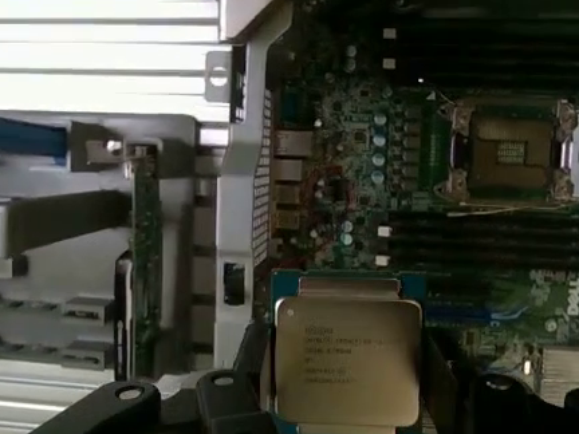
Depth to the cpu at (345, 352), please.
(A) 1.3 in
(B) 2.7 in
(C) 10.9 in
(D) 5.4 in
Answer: (D)
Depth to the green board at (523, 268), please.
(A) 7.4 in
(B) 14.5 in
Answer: (B)
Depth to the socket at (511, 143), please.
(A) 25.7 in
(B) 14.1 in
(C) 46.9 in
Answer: (B)
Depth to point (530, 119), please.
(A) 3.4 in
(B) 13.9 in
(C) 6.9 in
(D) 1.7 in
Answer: (B)
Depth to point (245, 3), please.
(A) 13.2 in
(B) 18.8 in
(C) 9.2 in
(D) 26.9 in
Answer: (C)
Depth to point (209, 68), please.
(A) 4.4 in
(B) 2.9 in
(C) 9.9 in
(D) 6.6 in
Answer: (C)
